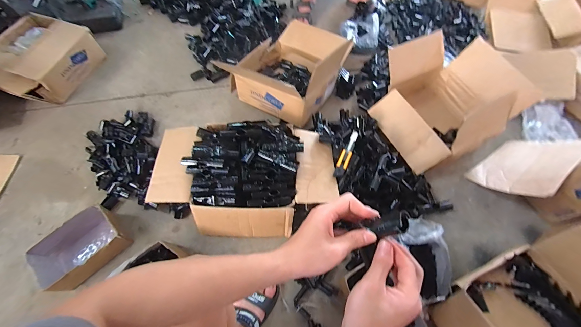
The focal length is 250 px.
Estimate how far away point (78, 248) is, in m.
0.687
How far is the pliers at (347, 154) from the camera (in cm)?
82.7
